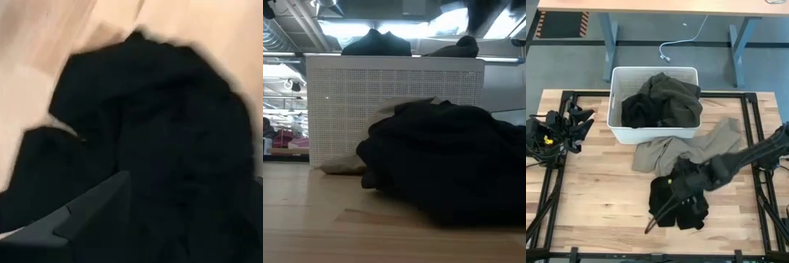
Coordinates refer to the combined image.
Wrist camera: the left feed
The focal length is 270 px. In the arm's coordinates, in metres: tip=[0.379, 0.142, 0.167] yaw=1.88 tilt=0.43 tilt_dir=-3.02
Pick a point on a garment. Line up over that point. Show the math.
Garment: at (164, 140)
Going straight down, the gripper lands at: (162, 176)
Offset right in the image ≈ 0.002 m
Offset up in the image ≈ 0.035 m
Image right, in the arm's axes = (cos(yaw), sin(yaw)) = (cos(1.88), sin(1.88)) = (-0.304, 0.953)
Image up, in the arm's axes = (-sin(yaw), cos(yaw)) = (-0.953, -0.304)
Move = offset right * image right + offset up * image up = 0.002 * (-0.304, 0.953) + 0.035 * (-0.953, -0.304) = (-0.034, -0.009) m
Goal = tip + move = (0.379, 0.142) + (-0.034, -0.009) = (0.345, 0.133) m
Length of the move = sqrt((-0.034)^2 + (-0.009)^2) = 0.035 m
Lined up to begin with (within 0.02 m)? 0.035 >= 0.02, so no
